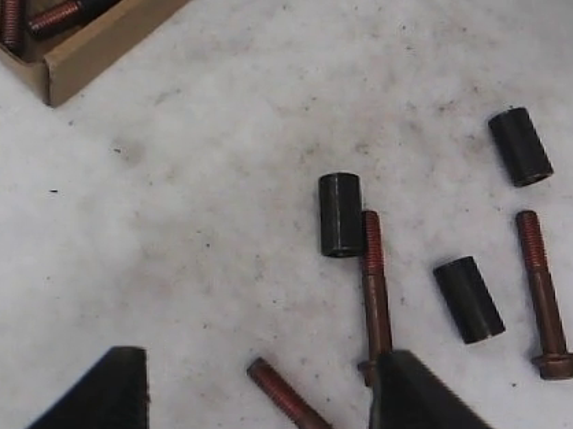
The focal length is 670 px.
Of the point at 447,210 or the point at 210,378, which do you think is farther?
the point at 447,210

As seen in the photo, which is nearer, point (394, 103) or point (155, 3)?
point (155, 3)

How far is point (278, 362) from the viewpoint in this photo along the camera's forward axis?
271 mm

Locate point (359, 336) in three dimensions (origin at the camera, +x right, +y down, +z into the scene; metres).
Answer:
(0.030, 0.050, 0.282)

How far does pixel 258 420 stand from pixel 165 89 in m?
0.144

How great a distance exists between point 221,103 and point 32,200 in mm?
91

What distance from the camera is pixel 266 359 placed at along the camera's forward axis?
0.270m

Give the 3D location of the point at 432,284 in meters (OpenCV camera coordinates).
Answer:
(0.063, 0.030, 0.296)

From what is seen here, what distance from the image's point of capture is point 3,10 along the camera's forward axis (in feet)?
0.906

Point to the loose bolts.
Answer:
(546, 295)

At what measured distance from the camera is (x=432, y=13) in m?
0.338

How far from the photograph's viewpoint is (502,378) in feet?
0.954

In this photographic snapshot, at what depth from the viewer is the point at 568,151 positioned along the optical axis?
333 mm

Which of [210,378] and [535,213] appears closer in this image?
[210,378]

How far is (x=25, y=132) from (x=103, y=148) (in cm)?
3.2

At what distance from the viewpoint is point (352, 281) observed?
0.288m

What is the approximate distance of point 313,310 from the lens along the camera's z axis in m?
0.280

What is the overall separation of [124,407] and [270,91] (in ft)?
0.733
